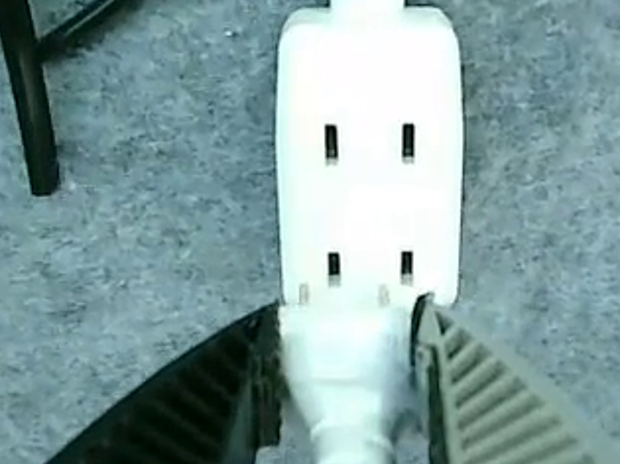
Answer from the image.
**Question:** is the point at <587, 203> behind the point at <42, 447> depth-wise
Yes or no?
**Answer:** No.

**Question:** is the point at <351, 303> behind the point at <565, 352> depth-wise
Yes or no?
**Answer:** No.

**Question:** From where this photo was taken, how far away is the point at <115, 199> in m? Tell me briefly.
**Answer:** About 0.163 m.

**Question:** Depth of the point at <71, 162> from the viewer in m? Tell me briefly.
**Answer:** Looks like 0.160 m.

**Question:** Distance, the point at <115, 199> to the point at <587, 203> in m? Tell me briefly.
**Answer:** Around 0.086 m.

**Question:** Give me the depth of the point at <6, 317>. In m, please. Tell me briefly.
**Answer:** The point at <6, 317> sits about 0.175 m away.

